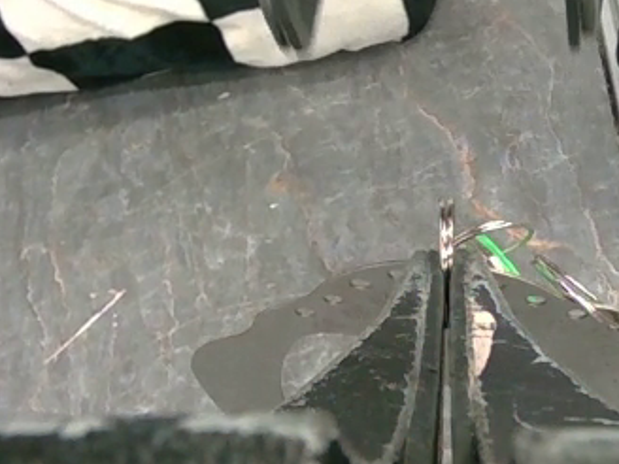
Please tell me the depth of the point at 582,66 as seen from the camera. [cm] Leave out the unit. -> 64.0
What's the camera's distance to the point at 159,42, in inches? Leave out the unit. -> 26.8
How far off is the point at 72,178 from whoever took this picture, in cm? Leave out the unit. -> 71.0
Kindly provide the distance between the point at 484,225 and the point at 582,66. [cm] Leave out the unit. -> 18.0
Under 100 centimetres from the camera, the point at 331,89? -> yes
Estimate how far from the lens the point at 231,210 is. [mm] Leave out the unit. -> 643
